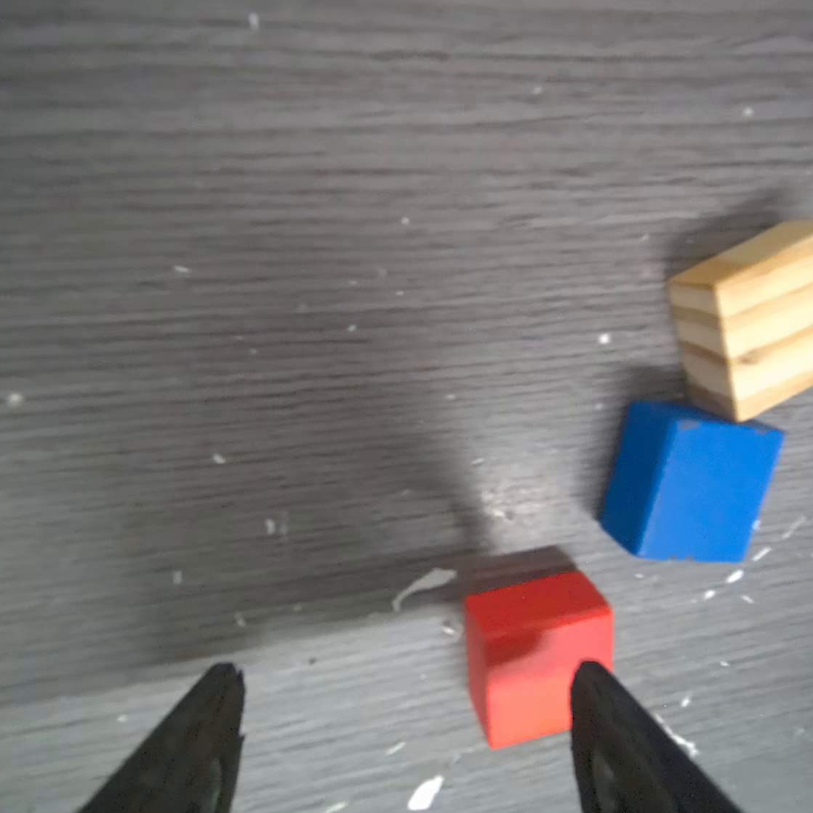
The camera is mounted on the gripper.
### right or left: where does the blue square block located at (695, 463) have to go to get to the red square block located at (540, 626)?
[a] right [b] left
b

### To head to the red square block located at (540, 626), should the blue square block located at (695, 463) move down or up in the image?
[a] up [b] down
b

